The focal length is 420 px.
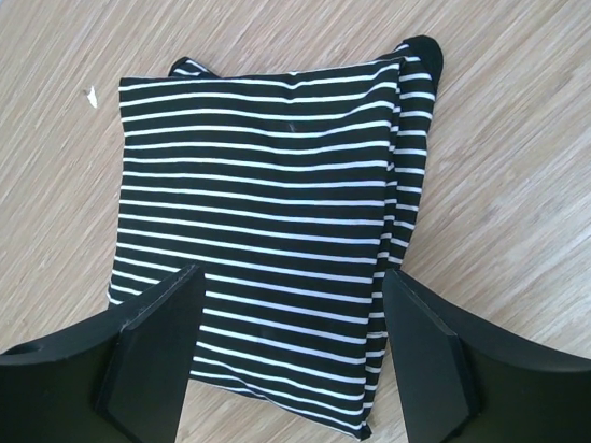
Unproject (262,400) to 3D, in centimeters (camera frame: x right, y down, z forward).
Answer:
(-2.0, 10.8, 25.1)

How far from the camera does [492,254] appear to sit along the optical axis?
0.659 feet

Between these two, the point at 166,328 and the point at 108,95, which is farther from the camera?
the point at 108,95

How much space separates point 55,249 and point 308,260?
0.25m

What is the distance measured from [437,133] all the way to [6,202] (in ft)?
1.26

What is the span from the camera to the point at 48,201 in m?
0.36

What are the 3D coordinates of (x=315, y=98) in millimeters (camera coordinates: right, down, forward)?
(11, -66, 228)

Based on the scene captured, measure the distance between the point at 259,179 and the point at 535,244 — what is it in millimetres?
142

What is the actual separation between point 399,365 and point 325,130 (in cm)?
13.5

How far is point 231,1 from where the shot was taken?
291 millimetres

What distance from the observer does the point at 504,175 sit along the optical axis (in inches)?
7.96

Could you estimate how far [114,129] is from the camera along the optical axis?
1.092ft

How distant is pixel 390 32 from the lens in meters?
0.24

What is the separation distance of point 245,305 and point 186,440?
0.376ft

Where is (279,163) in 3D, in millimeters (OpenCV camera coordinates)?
(-9, -32, 233)

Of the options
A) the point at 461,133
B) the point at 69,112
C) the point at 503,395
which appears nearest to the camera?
the point at 503,395

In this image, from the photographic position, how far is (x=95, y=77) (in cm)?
35.0

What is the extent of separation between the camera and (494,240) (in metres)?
0.20

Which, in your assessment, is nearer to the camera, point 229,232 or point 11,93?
point 229,232

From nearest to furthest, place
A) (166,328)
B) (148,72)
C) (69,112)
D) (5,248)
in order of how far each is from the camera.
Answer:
(166,328)
(148,72)
(69,112)
(5,248)

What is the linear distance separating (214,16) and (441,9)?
0.511 feet

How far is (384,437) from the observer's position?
21.5 cm

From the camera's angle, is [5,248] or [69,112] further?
[5,248]
